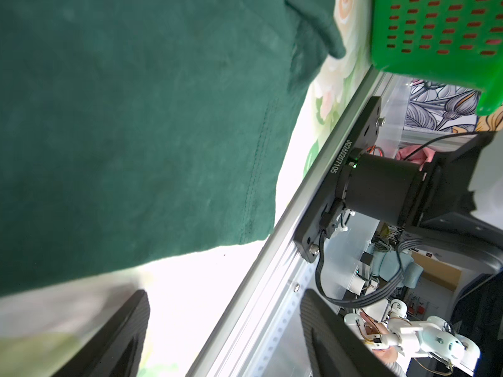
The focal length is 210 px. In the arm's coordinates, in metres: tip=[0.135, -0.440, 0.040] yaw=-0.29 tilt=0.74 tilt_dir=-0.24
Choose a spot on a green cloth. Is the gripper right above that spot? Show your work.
Green cloth: pixel (115, 114)
Going straight down, the gripper lands at: (193, 265)
Offset right in the image ≈ -0.024 m
Offset up in the image ≈ 0.076 m
Image right, in the arm's axes = (cos(yaw), sin(yaw)) = (cos(-0.29), sin(-0.29)) = (0.958, -0.286)
Image up, in the arm's axes = (-sin(yaw), cos(yaw)) = (0.286, 0.958)
Move = offset right × image right + offset up × image up = -0.024 × (0.958, -0.286) + 0.076 × (0.286, 0.958) = (-0.001, 0.080) m
New position = tip + move = (0.135, -0.440) + (-0.001, 0.080) = (0.134, -0.360) m
Distance to move = √((-0.001)² + 0.080²) = 0.080 m
Lined up (within 0.02 m)? 0.080 ≥ 0.02, so no
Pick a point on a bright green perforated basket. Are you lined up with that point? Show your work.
Bright green perforated basket: pixel (459, 42)
Going straight down, the gripper lands at: (193, 265)
Offset right in the image ≈ 0.216 m
Offset up in the image ≈ 0.108 m
Image right, in the arm's axes = (cos(yaw), sin(yaw)) = (cos(-0.29), sin(-0.29)) = (0.958, -0.286)
Image up, in the arm's axes = (-sin(yaw), cos(yaw)) = (0.286, 0.958)
Move = offset right × image right + offset up × image up = 0.216 × (0.958, -0.286) + 0.108 × (0.286, 0.958) = (0.238, 0.042) m
New position = tip + move = (0.135, -0.440) + (0.238, 0.042) = (0.373, -0.398) m
Distance to move = √(0.238² + 0.042²) = 0.242 m
Lined up (within 0.02 m)? 0.242 ≥ 0.02, so no
